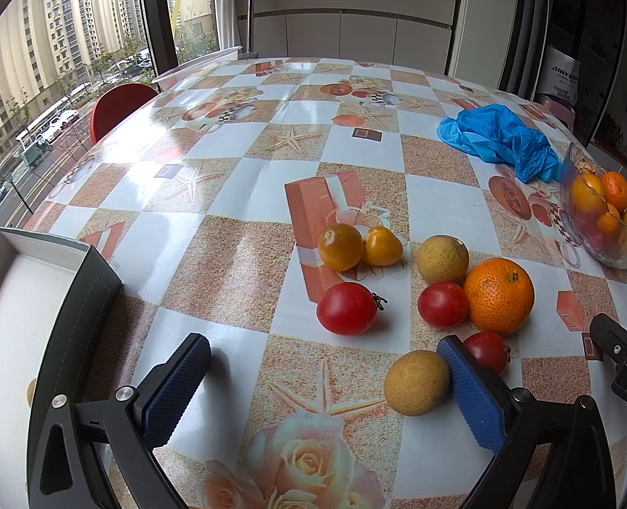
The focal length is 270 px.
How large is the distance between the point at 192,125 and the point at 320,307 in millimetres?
262

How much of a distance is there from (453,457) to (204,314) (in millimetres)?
136

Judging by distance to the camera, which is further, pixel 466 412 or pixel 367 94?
pixel 367 94

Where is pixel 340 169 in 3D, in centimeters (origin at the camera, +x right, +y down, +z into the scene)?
(2.0, -6.2, 19.2)

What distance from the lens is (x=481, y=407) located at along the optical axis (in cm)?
6.3

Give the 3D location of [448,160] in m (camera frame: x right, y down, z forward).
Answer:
(0.117, -0.082, 0.205)

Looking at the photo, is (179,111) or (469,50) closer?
(179,111)

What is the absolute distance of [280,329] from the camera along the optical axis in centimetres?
12.1

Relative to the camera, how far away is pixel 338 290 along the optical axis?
0.361ft

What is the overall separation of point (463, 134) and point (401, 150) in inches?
2.84

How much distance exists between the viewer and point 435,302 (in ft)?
0.355

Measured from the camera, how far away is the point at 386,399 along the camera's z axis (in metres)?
0.092

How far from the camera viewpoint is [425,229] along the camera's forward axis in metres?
0.156

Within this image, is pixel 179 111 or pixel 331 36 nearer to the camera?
pixel 179 111

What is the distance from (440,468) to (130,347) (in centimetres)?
15.9

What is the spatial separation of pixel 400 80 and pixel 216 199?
1.162ft

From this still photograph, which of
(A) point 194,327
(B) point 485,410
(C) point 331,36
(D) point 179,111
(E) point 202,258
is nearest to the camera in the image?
(B) point 485,410

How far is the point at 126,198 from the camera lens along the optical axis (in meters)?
0.186

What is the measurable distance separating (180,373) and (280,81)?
39.0cm

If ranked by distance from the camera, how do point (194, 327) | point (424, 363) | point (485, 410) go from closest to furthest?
1. point (485, 410)
2. point (424, 363)
3. point (194, 327)

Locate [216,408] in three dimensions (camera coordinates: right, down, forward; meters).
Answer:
(-0.042, 0.066, 0.098)

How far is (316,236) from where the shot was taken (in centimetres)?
15.4

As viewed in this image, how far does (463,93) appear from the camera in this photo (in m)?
0.338
